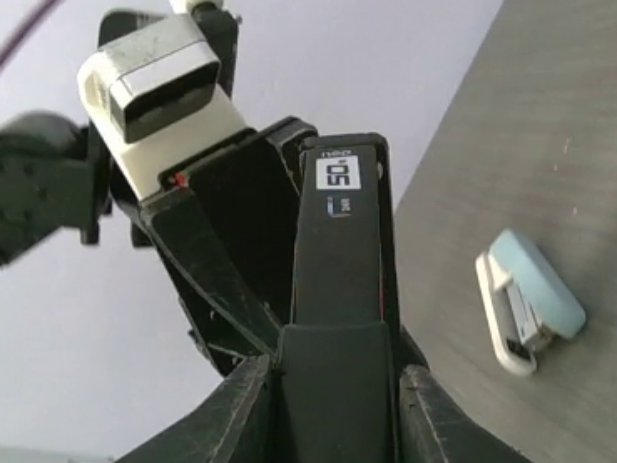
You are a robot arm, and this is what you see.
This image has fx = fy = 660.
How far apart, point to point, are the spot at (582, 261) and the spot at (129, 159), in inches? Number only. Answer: 11.1
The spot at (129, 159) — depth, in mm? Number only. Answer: 283
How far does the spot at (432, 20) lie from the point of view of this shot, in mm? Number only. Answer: 767
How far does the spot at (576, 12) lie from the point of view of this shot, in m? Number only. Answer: 0.560
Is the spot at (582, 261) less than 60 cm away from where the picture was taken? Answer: Yes.
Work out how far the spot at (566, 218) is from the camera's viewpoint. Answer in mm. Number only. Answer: 441
